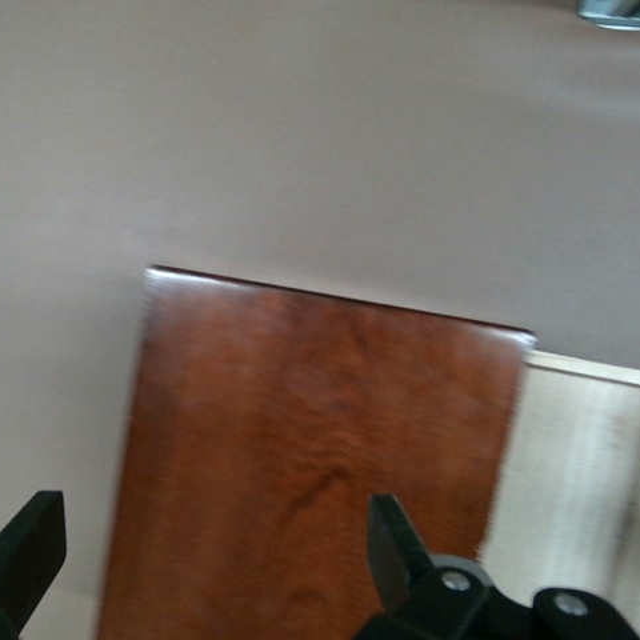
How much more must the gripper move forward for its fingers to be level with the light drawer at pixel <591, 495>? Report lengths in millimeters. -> 232 mm
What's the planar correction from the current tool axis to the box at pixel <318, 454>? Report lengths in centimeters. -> right by 5.7 cm and down by 4.1 cm
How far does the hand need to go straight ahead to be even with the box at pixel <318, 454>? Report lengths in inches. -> 7.2 in
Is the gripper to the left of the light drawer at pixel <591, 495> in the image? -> yes
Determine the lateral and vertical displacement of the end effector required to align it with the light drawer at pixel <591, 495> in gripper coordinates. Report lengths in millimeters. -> right by 280 mm and down by 92 mm
